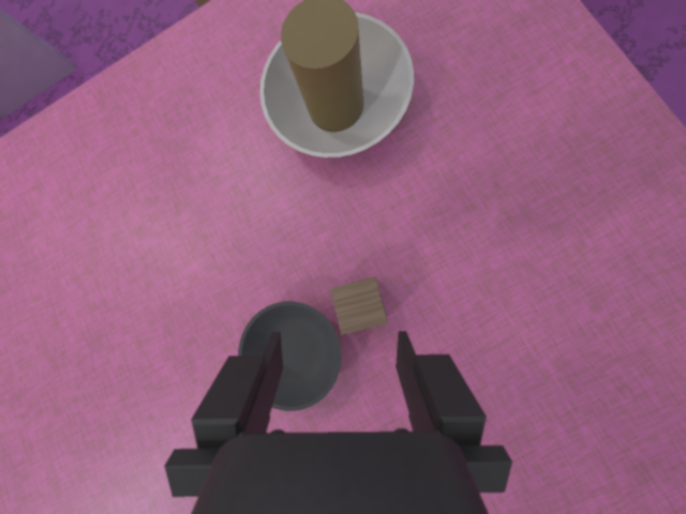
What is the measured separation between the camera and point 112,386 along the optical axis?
240 millimetres

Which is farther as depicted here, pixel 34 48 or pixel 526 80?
pixel 34 48

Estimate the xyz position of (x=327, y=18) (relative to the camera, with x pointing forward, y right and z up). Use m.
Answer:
(0.166, -0.009, 0.144)

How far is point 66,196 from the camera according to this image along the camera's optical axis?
0.264 meters

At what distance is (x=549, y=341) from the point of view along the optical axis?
0.201 meters

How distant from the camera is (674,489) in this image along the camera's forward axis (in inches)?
7.23

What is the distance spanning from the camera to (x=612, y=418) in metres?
0.192

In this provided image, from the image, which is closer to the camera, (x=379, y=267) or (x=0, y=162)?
(x=379, y=267)

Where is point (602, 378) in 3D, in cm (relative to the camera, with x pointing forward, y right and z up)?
(19.5, 18.3, -8.6)

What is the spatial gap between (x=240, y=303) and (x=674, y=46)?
166.9 centimetres

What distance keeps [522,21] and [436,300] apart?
23.9cm

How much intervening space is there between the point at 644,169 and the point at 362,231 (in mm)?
213

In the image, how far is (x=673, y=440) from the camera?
0.611 feet

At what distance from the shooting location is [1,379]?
25.4cm

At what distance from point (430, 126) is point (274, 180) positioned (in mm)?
138

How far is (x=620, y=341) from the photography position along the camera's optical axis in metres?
0.196

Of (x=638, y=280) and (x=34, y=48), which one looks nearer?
(x=638, y=280)
